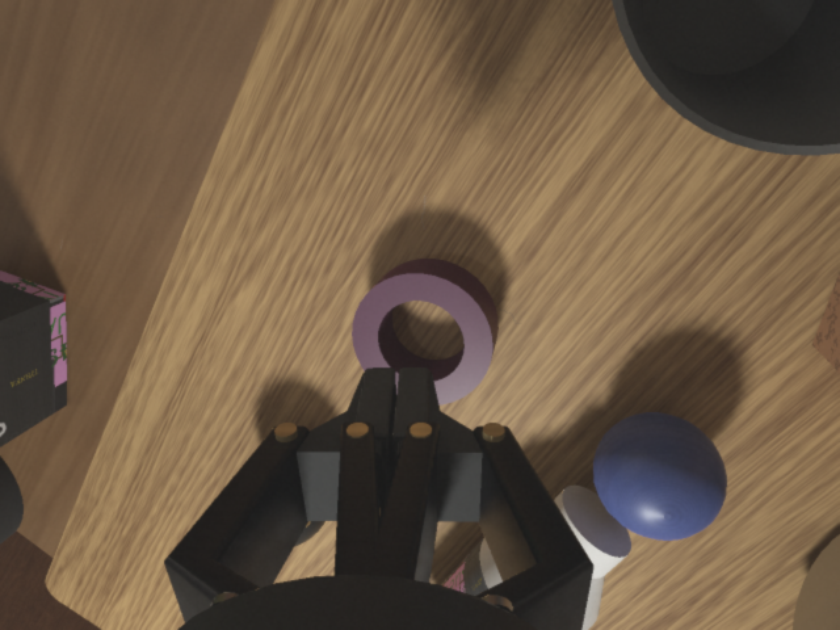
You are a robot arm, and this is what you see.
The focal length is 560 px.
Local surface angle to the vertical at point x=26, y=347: 0 degrees
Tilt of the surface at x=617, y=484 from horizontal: 48 degrees
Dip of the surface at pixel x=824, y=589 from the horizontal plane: 90 degrees
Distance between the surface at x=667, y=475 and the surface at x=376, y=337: 10.7 centimetres
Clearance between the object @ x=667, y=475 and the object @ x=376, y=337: 4.7 centimetres
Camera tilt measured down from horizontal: 65 degrees
